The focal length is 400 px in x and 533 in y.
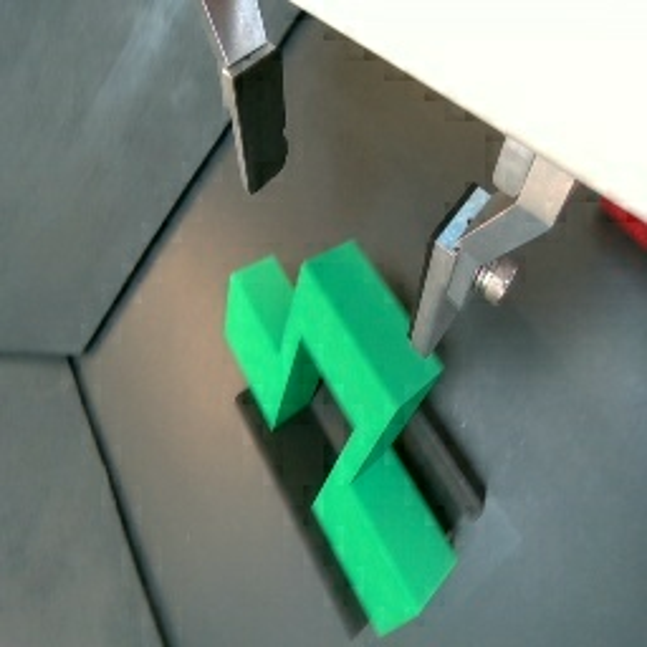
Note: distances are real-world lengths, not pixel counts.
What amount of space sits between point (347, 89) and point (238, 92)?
160 mm

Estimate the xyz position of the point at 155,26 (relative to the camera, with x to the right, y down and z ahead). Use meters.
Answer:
(-0.116, -0.161, 0.283)

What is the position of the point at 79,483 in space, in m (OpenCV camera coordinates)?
(-0.196, 0.100, 0.323)

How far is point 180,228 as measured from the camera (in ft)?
1.08

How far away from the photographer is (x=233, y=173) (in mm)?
311

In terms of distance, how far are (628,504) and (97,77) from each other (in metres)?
0.39

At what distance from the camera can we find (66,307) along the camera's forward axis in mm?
341

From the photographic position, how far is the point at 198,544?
291 mm

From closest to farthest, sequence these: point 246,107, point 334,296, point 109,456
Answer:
point 246,107
point 334,296
point 109,456

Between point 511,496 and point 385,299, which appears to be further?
point 511,496

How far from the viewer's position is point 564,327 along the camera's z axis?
0.678 feet

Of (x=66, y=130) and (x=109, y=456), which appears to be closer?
(x=66, y=130)

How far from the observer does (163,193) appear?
12.65 inches

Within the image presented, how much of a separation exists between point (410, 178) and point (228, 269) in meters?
0.14

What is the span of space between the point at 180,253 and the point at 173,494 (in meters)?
0.14

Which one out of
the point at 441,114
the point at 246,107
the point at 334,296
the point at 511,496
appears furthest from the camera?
the point at 441,114

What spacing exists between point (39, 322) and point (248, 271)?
9.14 inches

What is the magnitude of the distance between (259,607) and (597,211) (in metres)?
0.27

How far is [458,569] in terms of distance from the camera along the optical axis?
21.7 cm

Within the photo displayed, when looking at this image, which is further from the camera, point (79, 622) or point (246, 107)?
point (79, 622)

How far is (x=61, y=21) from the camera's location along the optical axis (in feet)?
0.90

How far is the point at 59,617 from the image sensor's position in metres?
0.28

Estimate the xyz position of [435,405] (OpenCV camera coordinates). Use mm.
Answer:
(70, 36, 230)
